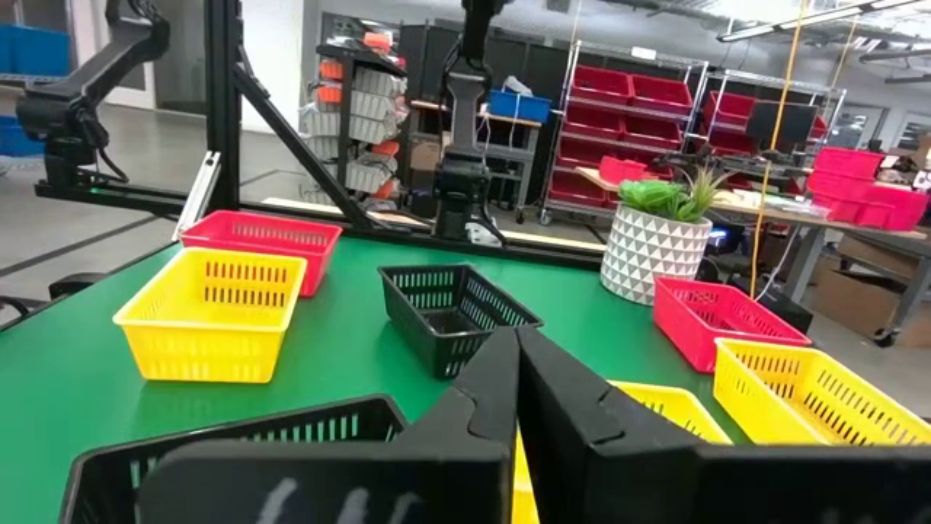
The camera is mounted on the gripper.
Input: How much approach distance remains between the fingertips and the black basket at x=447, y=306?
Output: Moving straight along its axis, the tool tip reaches the level of the black basket at x=447, y=306 after 38.5 cm.
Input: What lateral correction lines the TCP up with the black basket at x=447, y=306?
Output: The lateral move that lines the hand up with the black basket at x=447, y=306 is 3.3 cm to the left.
